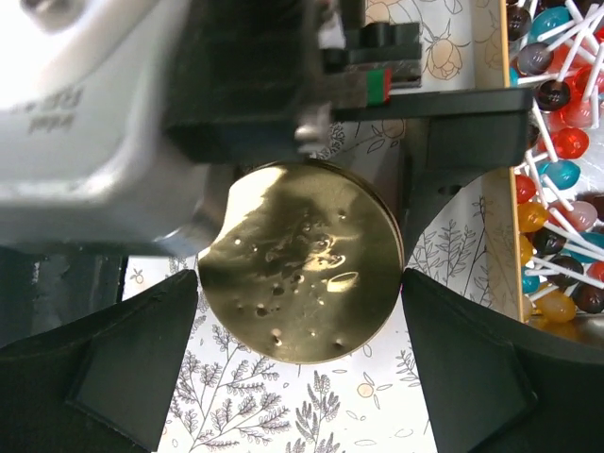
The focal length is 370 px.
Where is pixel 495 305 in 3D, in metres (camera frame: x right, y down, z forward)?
(0.098, 0.038, 0.186)

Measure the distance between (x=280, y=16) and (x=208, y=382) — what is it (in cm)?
24.6

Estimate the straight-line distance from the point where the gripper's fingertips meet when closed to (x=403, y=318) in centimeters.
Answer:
8.7

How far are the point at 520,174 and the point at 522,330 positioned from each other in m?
0.115

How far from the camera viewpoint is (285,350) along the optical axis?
0.499ft

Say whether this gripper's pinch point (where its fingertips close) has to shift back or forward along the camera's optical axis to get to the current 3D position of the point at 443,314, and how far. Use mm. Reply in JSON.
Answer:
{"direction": "back", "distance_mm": 44}

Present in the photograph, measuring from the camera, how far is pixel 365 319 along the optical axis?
0.143 metres

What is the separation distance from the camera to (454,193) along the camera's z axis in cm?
12.7

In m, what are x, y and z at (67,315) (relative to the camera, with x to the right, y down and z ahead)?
(-0.168, 0.061, 0.263)

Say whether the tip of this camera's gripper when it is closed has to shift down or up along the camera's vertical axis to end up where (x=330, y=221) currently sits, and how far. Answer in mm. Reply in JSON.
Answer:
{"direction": "up", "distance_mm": 23}

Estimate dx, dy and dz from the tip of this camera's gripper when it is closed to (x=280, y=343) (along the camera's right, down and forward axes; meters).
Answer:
(-0.007, 0.027, 0.003)

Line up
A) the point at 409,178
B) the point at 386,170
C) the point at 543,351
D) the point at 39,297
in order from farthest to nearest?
the point at 39,297 > the point at 386,170 > the point at 409,178 > the point at 543,351

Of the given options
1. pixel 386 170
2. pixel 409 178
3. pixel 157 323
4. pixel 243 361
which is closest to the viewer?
pixel 157 323

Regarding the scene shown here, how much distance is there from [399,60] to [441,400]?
0.093 meters

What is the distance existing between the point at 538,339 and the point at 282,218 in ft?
0.295

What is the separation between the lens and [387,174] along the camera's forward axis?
196 mm

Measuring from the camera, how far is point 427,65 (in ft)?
0.603

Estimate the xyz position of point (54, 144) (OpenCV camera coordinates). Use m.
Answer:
(-0.026, -0.009, 0.039)

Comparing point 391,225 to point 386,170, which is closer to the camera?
point 391,225

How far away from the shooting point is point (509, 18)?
160 mm

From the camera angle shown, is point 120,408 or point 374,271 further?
point 374,271

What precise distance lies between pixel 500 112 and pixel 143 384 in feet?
0.366

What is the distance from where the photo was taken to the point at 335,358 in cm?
14.9

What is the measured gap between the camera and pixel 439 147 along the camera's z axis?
0.087 m

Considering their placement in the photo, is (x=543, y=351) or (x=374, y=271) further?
(x=374, y=271)

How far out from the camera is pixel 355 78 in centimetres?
8.4
